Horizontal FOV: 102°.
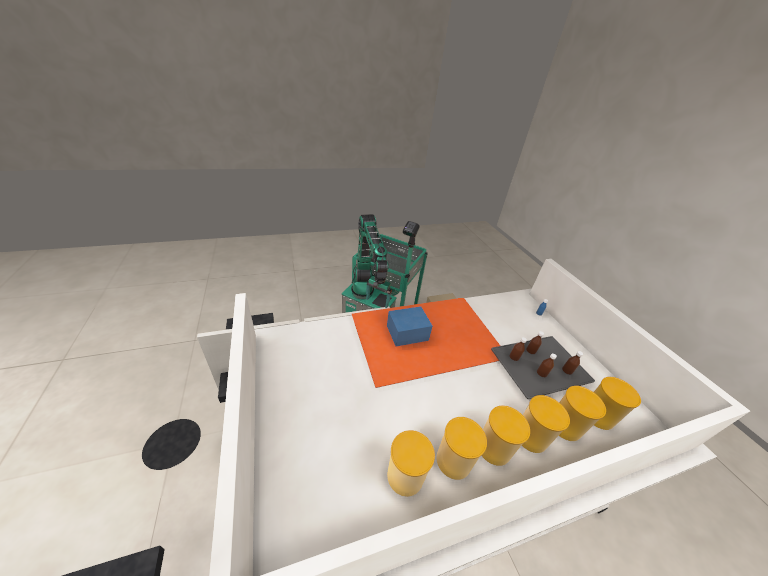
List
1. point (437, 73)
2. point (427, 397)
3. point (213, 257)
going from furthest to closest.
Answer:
point (437, 73)
point (213, 257)
point (427, 397)

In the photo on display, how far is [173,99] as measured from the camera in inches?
225.67

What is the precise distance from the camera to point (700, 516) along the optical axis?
6.956ft

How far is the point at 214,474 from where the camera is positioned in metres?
2.067

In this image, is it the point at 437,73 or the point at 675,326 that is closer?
the point at 675,326

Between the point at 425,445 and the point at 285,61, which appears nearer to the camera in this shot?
the point at 425,445

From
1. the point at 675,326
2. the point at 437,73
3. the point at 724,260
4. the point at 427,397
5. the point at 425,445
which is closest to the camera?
the point at 425,445

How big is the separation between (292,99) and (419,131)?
9.662 feet

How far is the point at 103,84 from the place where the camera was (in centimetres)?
533.9

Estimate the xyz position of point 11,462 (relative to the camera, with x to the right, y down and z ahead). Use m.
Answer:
(-2.435, 1.141, 2.021)

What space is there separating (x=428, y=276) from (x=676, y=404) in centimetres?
281.8

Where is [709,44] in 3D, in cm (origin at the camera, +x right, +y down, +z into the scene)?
(279.9, -209.4, 265.8)

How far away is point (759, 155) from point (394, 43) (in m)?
6.067

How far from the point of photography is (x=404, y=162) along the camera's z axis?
7.781m

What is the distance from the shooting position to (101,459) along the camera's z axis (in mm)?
2080

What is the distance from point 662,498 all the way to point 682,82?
354.7cm

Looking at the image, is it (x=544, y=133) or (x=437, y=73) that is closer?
(x=544, y=133)

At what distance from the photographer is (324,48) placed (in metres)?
5.938

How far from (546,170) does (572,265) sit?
1411mm

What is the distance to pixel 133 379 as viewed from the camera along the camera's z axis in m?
2.565

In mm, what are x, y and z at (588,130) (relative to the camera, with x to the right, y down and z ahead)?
(2488, -1916, 3761)

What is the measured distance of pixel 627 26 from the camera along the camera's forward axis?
323.3 cm

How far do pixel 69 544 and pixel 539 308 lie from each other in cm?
318.1
